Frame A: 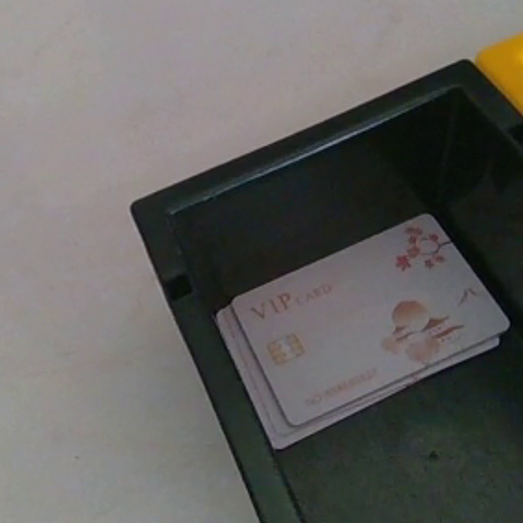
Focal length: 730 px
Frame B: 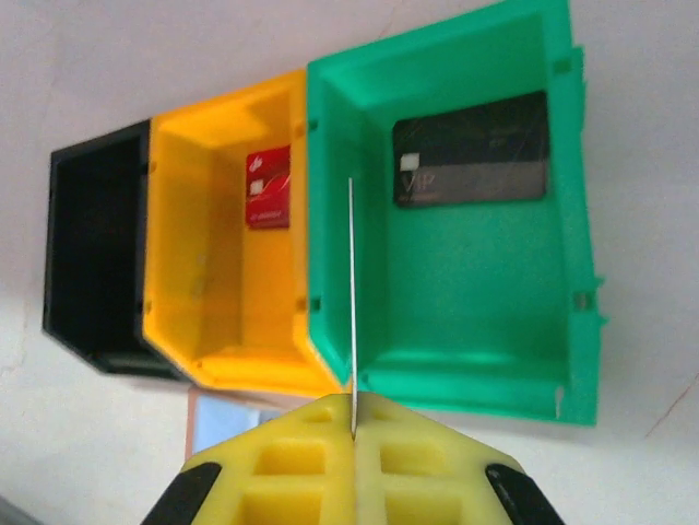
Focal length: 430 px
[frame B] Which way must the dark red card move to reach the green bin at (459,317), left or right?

right

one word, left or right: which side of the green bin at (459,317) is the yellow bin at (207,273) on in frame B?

left

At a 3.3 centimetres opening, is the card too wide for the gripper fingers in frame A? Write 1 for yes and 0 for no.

1

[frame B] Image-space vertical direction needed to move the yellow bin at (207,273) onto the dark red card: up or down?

up

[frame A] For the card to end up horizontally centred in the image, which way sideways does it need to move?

left

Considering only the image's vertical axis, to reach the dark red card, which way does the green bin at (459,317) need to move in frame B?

up

